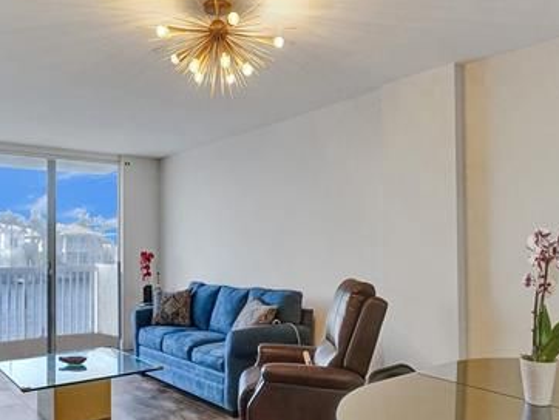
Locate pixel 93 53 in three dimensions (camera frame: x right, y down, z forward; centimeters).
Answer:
(-116, -96, 335)

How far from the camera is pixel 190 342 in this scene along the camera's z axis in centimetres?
460

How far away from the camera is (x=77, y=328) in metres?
6.41

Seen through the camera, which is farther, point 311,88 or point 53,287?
point 53,287

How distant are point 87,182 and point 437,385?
5.59 m

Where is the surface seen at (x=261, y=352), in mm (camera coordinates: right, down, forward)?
(-123, 992, 3566)

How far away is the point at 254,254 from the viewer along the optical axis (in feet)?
17.6

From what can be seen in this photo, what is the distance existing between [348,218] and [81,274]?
3792mm

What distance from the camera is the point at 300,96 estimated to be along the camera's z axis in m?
4.31

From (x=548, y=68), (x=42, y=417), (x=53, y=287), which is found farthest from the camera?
(x=53, y=287)

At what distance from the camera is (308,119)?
4.84 m

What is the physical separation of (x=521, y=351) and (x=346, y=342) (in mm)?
1126

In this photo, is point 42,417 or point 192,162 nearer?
point 42,417

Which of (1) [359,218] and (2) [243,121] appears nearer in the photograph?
(1) [359,218]

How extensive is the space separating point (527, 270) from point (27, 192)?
5392 millimetres

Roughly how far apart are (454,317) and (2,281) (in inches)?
196

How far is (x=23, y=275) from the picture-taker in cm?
608

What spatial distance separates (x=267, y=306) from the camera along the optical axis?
14.6 feet

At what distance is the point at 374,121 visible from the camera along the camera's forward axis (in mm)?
4216

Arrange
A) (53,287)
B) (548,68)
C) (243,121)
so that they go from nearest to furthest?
1. (548,68)
2. (243,121)
3. (53,287)

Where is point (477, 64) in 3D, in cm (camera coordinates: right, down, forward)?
(133, -97, 359)

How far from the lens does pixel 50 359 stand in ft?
13.8

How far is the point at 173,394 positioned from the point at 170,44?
3008 mm
